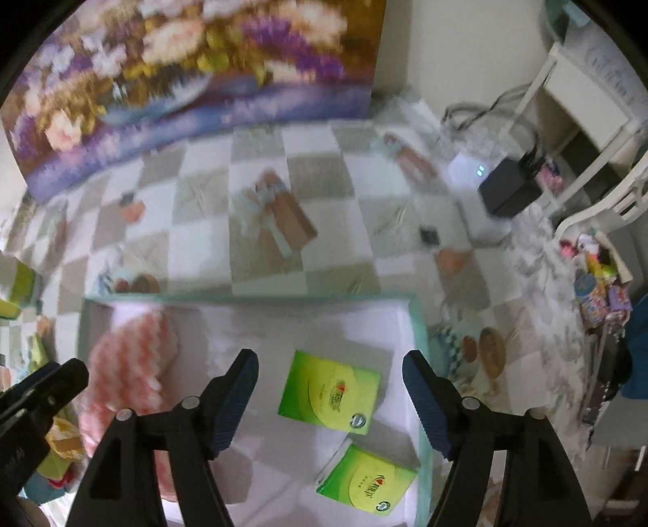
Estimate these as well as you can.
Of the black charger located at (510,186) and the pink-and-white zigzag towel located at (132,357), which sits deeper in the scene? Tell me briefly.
Farther: the black charger

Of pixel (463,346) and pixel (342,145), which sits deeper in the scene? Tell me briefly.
Farther: pixel (342,145)

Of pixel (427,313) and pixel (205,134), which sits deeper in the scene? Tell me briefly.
Farther: pixel (205,134)

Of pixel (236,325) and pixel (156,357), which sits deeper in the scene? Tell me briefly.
Farther: pixel (236,325)

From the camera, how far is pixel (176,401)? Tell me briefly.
Approximately 15.4 cm.

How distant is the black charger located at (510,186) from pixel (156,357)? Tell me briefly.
~34.5 cm

